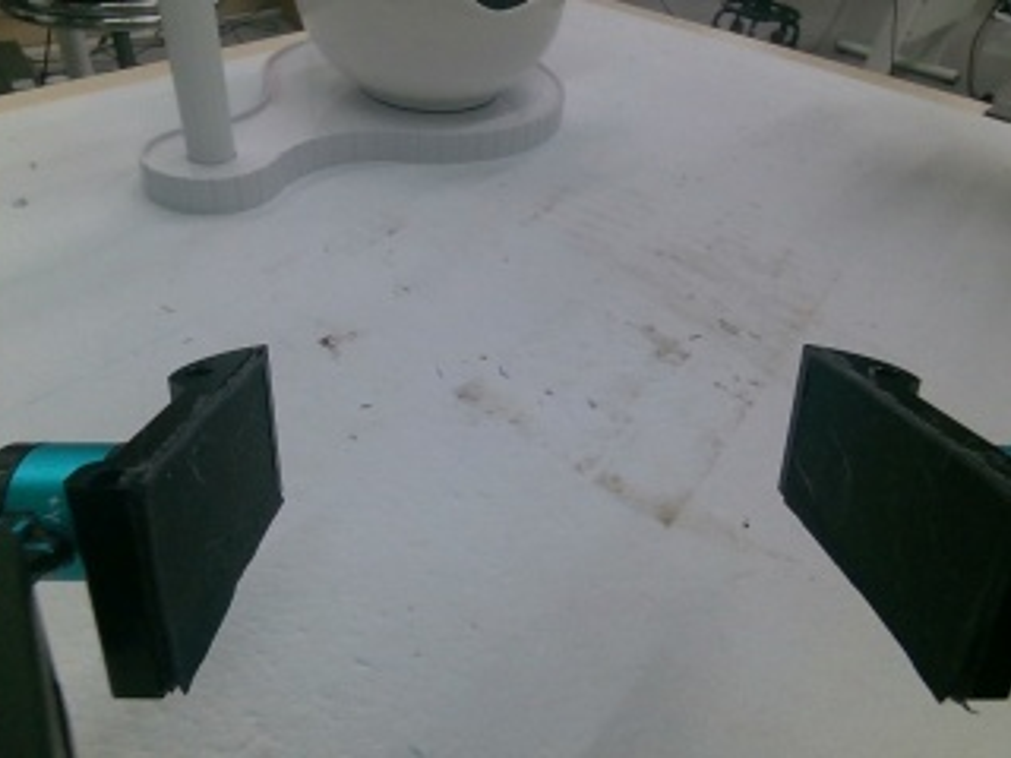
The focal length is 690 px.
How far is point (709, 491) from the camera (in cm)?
19.3
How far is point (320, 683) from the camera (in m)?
0.142
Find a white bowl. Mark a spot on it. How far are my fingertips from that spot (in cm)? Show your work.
Where the fingertips would meet: pixel (533, 417), depth: about 11.2 cm
White bowl: pixel (434, 48), depth: about 30.6 cm
Ahead = object depth - fingertip depth = 30.6 - 11.2 = 19.4 cm
Right of the fingertips: about -2.6 cm
Down from the fingertips: about -15.4 cm
Straight-line distance = sqrt(ahead^2 + right^2 + down^2) = sqrt(19.4^2 + (-2.6)^2 + (-15.4)^2) = 24.9 cm
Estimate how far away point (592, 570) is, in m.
0.170
